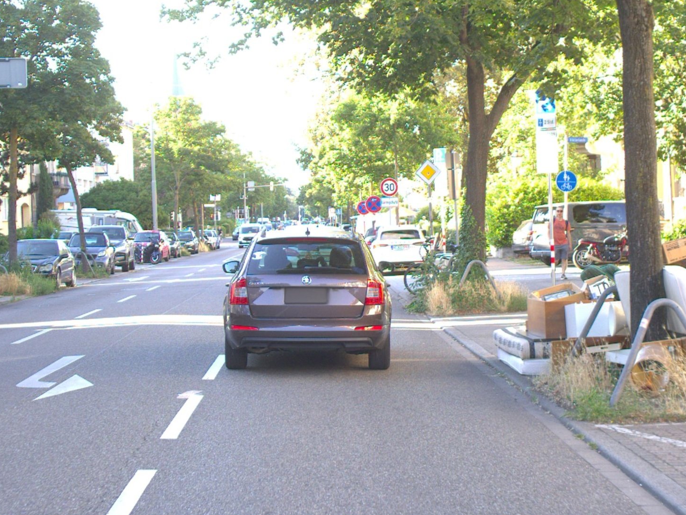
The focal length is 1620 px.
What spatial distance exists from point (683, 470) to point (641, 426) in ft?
6.95

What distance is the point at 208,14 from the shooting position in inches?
1219

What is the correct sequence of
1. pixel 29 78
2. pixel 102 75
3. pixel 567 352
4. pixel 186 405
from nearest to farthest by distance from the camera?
pixel 186 405 → pixel 567 352 → pixel 29 78 → pixel 102 75

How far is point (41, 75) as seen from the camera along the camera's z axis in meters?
37.5

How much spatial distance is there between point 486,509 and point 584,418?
12.3 feet

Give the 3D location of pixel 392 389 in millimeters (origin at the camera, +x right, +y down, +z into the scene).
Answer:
(462, 1225, 15182)

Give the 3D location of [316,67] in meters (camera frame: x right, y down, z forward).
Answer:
(-1.31, -9.21, 79.02)

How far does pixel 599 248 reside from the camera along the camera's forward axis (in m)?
45.6

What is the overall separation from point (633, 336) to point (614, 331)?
7.0 inches

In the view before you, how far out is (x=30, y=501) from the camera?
8.94 metres

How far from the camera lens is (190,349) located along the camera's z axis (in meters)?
19.8

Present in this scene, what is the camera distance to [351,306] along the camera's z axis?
51.7 ft

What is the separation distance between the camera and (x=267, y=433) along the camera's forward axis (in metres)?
11.9

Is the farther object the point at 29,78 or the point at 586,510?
the point at 29,78

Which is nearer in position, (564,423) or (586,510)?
(586,510)

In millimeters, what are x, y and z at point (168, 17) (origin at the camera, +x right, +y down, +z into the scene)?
(-3285, -4484, 30430)

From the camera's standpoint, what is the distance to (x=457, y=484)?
979 cm

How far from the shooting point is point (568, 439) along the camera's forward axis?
38.5ft

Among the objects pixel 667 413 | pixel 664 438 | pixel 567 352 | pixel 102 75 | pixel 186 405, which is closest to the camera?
pixel 664 438

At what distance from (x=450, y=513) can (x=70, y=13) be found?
116 feet

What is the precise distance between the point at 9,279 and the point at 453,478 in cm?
3200

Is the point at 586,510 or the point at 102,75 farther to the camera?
the point at 102,75

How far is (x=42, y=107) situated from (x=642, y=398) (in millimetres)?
30594
